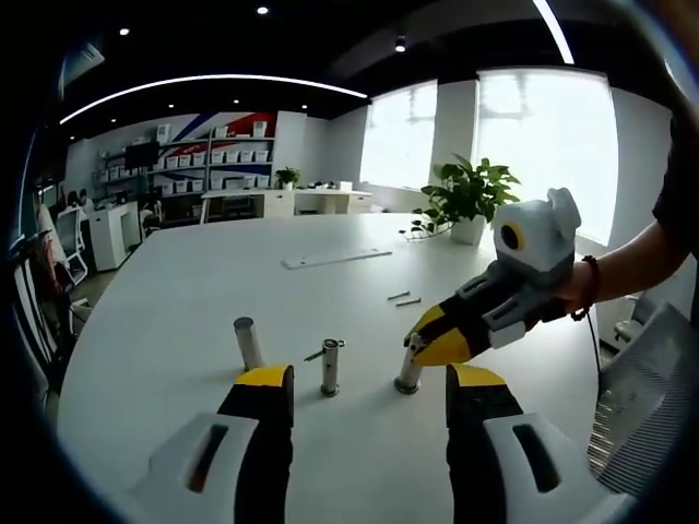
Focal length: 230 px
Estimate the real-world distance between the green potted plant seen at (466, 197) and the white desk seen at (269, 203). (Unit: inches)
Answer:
99.3
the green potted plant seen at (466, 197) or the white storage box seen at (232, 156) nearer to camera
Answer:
green potted plant
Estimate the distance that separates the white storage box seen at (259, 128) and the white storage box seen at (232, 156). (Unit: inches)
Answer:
35.4
